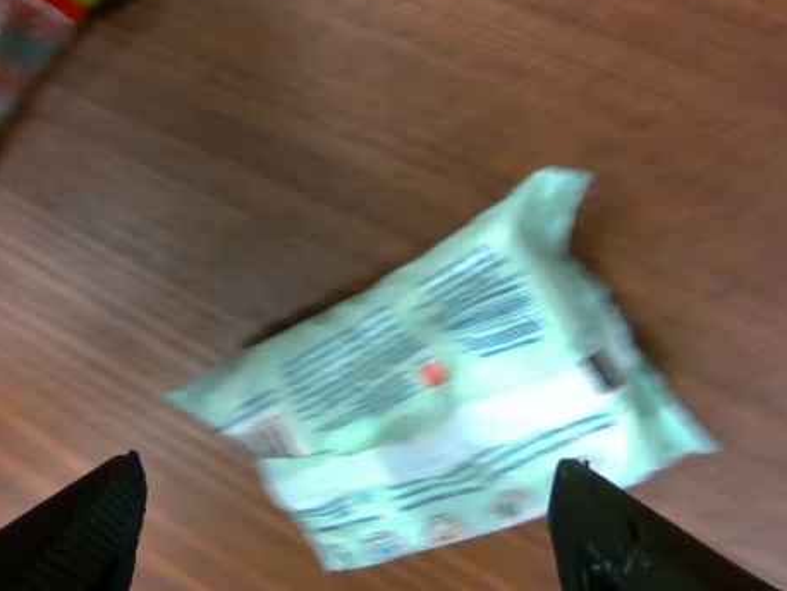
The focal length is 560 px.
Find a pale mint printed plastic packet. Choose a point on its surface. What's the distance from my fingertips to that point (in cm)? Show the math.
Where the fingertips would meet: pixel (345, 485), depth ≈ 9.5 cm
Pale mint printed plastic packet: pixel (411, 408), depth ≈ 13.5 cm
Forward = object depth - fingertip depth = 13.5 - 9.5 = 4.0 cm
Right of the fingertips ≈ 1.6 cm
Down from the fingertips ≈ -0.4 cm
Distance = sqrt(forward^2 + right^2 + down^2) = sqrt(4.0^2 + 1.6^2 + (-0.4)^2) = 4.3 cm
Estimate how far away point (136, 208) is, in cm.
18.5
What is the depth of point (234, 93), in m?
0.162
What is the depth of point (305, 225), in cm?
16.6
